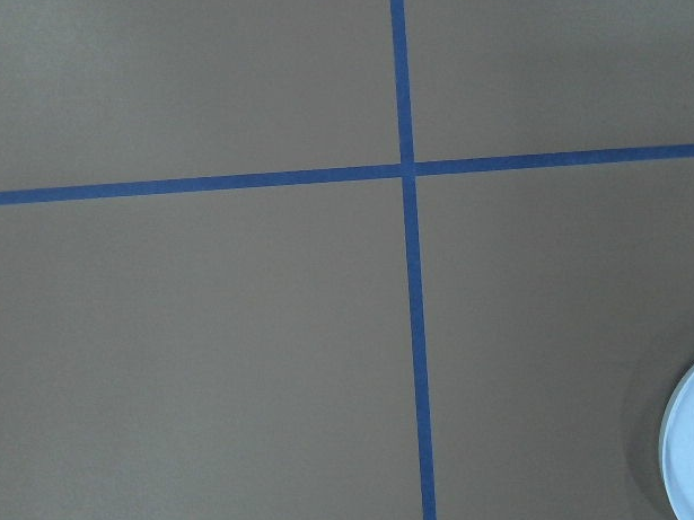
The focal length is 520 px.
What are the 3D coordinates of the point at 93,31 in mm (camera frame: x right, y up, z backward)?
(-188, 170, -389)

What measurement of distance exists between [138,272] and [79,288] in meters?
0.045

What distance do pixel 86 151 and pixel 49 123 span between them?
0.035 m

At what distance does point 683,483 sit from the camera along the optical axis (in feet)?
1.241

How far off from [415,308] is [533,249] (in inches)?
3.79

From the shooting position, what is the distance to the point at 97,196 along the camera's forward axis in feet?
1.275

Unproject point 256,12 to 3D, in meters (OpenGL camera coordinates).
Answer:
(-0.066, 0.182, -0.387)

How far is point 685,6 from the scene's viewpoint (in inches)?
15.12

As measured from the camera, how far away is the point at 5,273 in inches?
15.34

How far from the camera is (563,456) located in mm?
386

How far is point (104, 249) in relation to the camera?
1.276 feet

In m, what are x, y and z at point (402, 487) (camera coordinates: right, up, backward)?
(0.041, -0.169, -0.387)

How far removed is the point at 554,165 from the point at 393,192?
120 millimetres

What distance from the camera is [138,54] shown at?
15.29 inches

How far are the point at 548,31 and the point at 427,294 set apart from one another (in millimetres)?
213

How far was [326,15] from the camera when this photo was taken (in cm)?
38.7

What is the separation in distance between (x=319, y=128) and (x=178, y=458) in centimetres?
26.6

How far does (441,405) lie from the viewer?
0.387 meters
